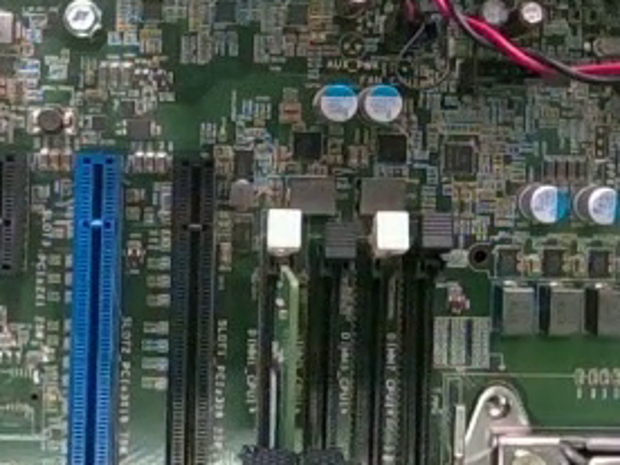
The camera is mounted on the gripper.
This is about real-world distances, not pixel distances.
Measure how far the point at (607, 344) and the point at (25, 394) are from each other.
12.9 cm
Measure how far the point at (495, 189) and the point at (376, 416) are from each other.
5.6 cm
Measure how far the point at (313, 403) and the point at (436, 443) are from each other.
2.9 cm
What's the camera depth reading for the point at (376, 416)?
19.9 cm
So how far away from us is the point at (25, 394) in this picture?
19.3 cm
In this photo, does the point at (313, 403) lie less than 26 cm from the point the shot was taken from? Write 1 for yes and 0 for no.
1
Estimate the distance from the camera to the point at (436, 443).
20.1 cm
